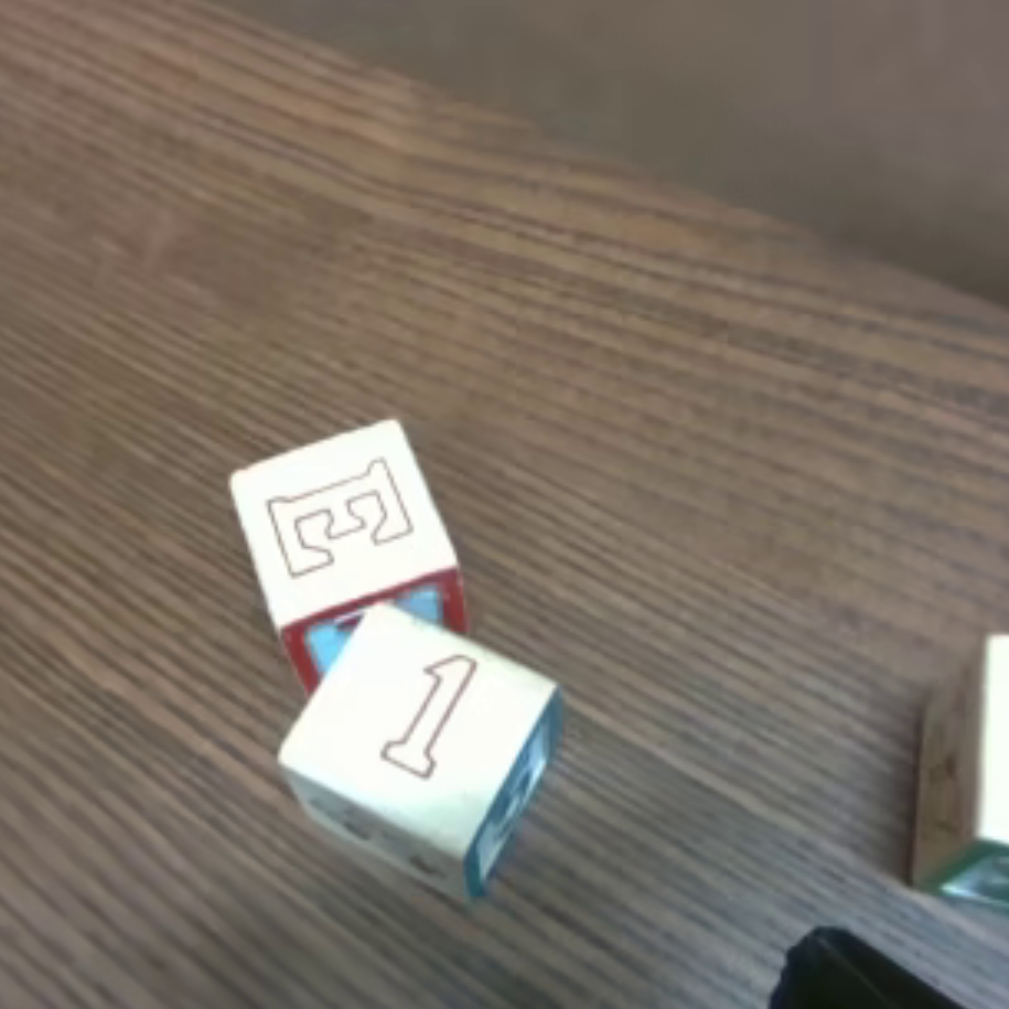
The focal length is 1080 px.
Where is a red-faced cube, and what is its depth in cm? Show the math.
Position in the image: (332, 504)
Edges: (261, 585), (437, 517)
Apparent span = √((437 - 261)² + (585 - 517)²) = 189 px
Physical span ≈ 2.9 cm
Depth = focal length · physical span / apparent span = 1080 · 2.9 / 189 = 16.6 cm
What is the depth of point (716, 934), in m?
0.162
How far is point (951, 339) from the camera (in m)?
0.211
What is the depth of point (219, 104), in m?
0.269
